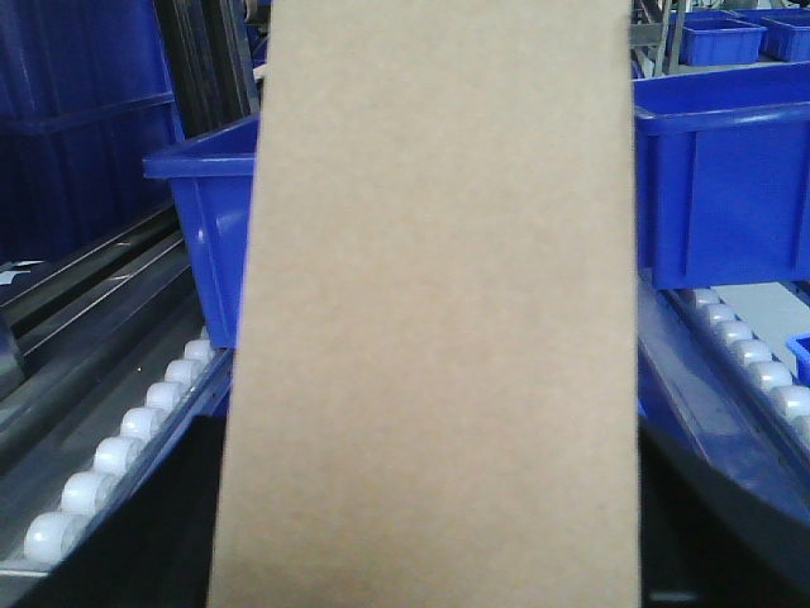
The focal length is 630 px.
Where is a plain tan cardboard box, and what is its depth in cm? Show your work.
Location: (438, 291)
Opposite edges: (243, 304), (635, 304)
Apparent size = 635 - 243 = 392 px
True size ~ 5.1 cm
Distance from the camera = focal length * true size / apparent size = 630 * 5.1 / 392 = 8.2 cm
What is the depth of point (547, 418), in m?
0.08
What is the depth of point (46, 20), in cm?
69.7
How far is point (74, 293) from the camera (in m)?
0.68
